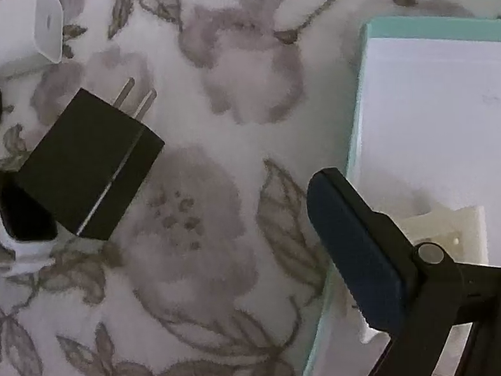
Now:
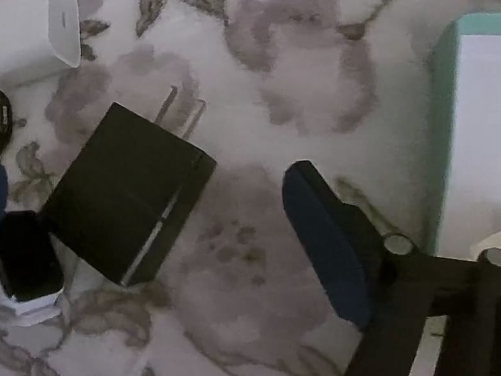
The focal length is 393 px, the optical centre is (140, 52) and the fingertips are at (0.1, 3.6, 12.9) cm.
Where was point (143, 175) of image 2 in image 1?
[101, 151]
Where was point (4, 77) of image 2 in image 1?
out of view
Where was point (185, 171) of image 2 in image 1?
[132, 143]
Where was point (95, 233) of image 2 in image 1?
[59, 200]
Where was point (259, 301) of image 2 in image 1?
[196, 264]
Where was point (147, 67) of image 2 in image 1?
[114, 63]
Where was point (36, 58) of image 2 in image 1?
[24, 54]
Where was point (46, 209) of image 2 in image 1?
[20, 180]
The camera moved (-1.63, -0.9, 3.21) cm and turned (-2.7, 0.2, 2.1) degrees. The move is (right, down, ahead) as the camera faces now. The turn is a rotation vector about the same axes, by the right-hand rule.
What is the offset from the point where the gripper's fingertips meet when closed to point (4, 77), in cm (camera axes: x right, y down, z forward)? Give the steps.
Match in image 1: out of view, so can't triangulate
Depth ~ 17.1 cm
Right of the camera ~ -6.2 cm
Down from the camera ~ 1.1 cm
Offset = (right, down, depth) - fingertips = (-6.2, 1.1, 17.1) - (0.1, 3.6, 12.9) = (-6.3, -2.5, 4.2) cm
Would closing now pinch that exact spot? no
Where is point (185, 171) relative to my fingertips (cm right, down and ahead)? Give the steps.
Match in image 1: (132, 143)
Lens distortion: small
With the camera's turn undone = (132, 143) rotated by (2.7, -0.2, -2.1) degrees = (134, 124)
Shift in x = 134 - 185 = -51 px
Pixels from centre = 134 - 140 = -6 px
Depth = (focal length * move right - pixels from centre * move ahead) / shift = (393 * (-1.63) - (-6) * 3.21) / (-51) = (-640.59 - (-19.26)) / (-51) = -621.33 / (-51) = 12.2 cm
Right of the camera = (x - centre x) * depth / focal length = (185 - 140) * 12.2 / 393 = 1.4 cm
Down from the camera = (y - centre y) * depth / focal length = (171 - 52) * 12.2 / 393 = 3.7 cm
Offset = (right, down, depth) - fingertips = (1.4, 3.7, 12.2) - (0.1, 3.6, 12.9) = (1.3, 0.1, -0.7) cm
Would closing now pinch that exact spot? yes
